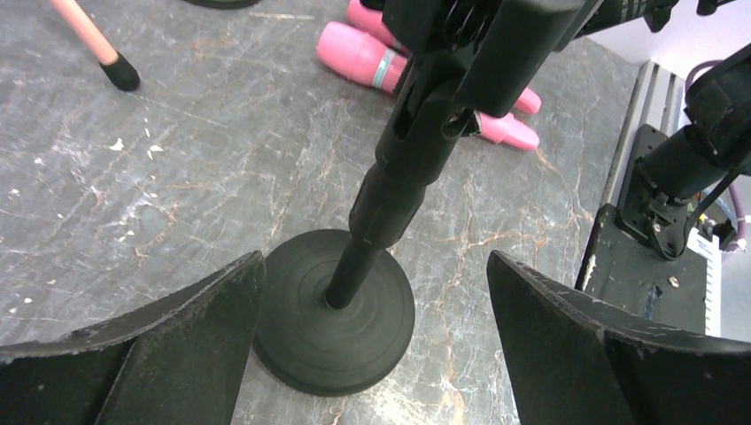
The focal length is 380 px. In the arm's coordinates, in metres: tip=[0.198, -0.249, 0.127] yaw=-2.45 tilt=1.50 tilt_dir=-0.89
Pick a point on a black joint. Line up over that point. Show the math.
Black joint: pixel (120, 73)
Where the gripper would land: (337, 339)
Gap right in the picture: about -0.180 m
Gap up in the picture: about 0.185 m
Picture right, in the arm's axes = (cos(yaw), sin(yaw)) = (cos(-2.45), sin(-2.45)) = (-0.770, -0.638)
Picture up, in the arm's axes = (-sin(yaw), cos(yaw)) = (0.638, -0.770)
Move = gap right * picture right + gap up * picture up = -0.180 * (-0.770, -0.638) + 0.185 * (0.638, -0.770) = (0.257, -0.028) m
Goal = tip + move = (0.198, -0.249) + (0.257, -0.028) = (0.455, -0.277) m
Length of the move = sqrt(0.257^2 + (-0.028)^2) = 0.259 m
Lined up before the move (within 0.02 m)? 0.259 >= 0.02, so no
